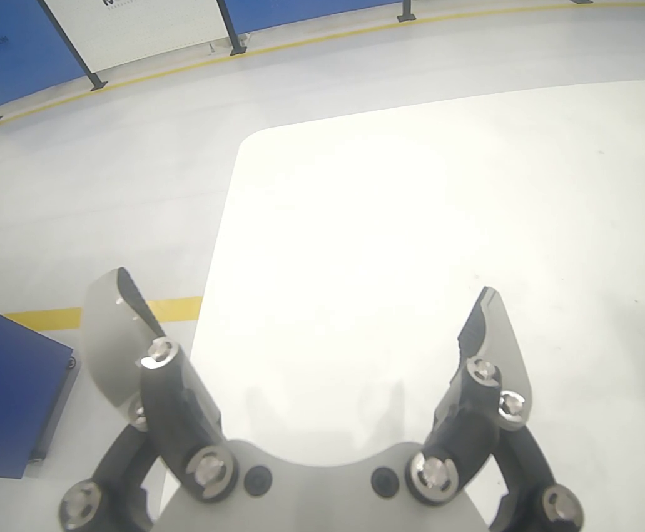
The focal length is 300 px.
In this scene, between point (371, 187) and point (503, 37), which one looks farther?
point (503, 37)

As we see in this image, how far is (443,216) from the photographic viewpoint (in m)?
0.361

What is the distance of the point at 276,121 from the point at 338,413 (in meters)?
1.957

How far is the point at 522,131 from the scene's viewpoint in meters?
0.434

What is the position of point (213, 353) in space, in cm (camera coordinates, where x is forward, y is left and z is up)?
(30.3, 11.1, -8.9)

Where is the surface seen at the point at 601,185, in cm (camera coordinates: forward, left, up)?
(34.9, -34.1, 9.9)

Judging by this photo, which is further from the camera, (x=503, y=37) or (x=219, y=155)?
(x=503, y=37)

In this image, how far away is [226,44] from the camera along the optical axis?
9.061 ft

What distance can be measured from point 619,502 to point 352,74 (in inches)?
94.52

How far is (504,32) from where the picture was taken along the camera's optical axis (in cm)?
209.9

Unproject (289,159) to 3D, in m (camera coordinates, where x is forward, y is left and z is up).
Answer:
(0.479, 0.052, 0.169)

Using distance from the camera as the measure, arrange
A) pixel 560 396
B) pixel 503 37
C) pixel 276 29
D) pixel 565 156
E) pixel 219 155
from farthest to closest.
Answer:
pixel 276 29
pixel 503 37
pixel 219 155
pixel 565 156
pixel 560 396

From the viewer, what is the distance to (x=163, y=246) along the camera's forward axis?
145.5 cm

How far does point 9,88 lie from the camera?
9.875ft

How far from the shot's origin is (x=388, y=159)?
440 millimetres

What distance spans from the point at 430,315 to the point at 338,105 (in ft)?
6.201

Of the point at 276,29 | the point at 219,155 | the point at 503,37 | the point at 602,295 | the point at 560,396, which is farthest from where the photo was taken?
the point at 276,29

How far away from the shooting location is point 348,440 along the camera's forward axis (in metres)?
0.238

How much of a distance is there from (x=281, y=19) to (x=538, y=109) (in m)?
2.950

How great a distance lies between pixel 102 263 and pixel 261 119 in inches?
49.68

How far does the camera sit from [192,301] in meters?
1.253

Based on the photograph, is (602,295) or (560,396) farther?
(602,295)

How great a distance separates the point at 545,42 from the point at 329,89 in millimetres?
1513
